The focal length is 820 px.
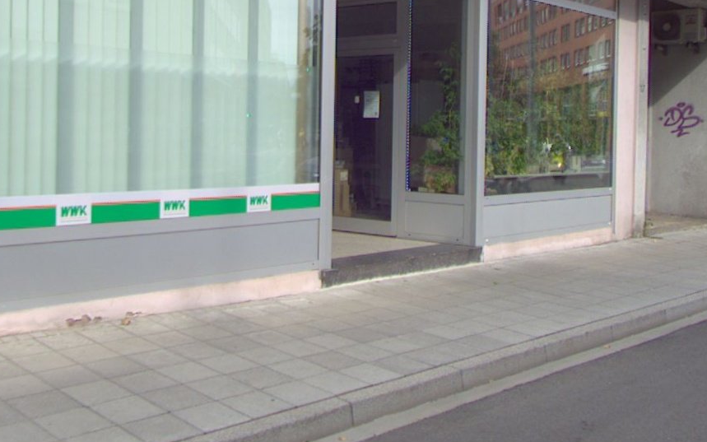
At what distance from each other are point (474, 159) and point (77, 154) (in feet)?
15.4

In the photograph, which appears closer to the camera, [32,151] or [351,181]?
[32,151]

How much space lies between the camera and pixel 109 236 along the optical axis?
5.52 m

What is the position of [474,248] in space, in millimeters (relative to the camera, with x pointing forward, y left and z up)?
(8845, -1244, -261)

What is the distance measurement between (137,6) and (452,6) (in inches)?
246

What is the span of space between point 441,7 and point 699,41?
4.30 m

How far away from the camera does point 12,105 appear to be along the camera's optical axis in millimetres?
5069

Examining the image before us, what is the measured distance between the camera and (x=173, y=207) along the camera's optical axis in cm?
596

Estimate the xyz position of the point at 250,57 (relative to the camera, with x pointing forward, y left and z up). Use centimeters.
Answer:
(662, 85, 130)

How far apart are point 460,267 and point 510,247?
4.09ft

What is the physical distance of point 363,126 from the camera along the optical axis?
14503 mm

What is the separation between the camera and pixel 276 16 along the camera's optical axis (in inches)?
265

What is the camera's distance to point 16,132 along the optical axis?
512 centimetres

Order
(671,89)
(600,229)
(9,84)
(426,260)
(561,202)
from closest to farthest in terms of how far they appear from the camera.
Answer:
(9,84)
(426,260)
(561,202)
(600,229)
(671,89)

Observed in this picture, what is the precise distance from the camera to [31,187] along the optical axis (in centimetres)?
521

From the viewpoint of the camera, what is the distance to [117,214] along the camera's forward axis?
558cm

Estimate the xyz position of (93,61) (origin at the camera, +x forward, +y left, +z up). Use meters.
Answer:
(5.47, 1.81, 1.06)

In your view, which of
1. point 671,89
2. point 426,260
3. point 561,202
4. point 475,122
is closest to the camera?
point 426,260

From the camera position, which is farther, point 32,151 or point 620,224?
point 620,224

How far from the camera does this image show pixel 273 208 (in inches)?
262

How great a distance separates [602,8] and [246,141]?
6.12 m

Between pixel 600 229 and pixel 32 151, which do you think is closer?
pixel 32 151

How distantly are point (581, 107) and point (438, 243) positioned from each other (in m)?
3.21
